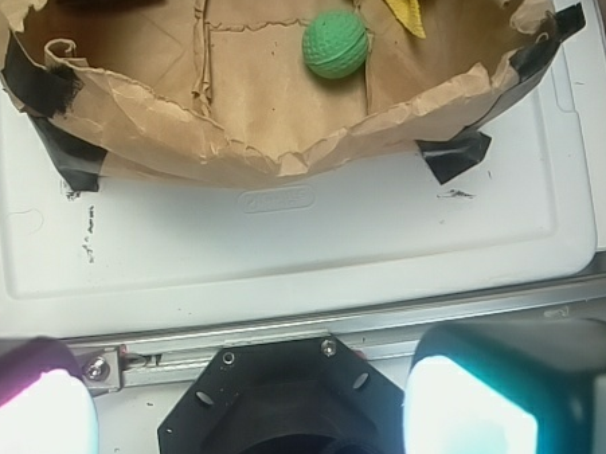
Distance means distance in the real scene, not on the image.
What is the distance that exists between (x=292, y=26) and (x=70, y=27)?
0.483 ft

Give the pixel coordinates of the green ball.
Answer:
(337, 43)

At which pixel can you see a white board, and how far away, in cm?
[296,245], 28.7 cm

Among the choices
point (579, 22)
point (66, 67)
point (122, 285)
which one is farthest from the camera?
point (122, 285)

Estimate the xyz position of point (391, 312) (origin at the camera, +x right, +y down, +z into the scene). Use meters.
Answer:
(0.055, 0.053, 0.288)

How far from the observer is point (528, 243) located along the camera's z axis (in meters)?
0.306

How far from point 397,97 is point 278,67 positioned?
7.8 centimetres

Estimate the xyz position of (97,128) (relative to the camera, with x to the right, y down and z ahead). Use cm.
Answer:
(-7.2, -3.5, 14.8)

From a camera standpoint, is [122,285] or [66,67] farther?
[122,285]

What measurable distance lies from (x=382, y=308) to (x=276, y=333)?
0.228ft

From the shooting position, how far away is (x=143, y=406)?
0.894 feet

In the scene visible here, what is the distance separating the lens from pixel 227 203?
28.2cm

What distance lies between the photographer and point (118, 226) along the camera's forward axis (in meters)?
0.273

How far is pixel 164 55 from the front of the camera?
0.897 ft

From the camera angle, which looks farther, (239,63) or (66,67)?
(239,63)

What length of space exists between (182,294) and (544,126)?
0.265 metres

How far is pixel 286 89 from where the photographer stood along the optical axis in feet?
0.939

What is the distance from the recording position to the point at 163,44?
27.3 centimetres

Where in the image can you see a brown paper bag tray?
(229, 144)

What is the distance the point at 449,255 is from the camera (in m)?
0.299
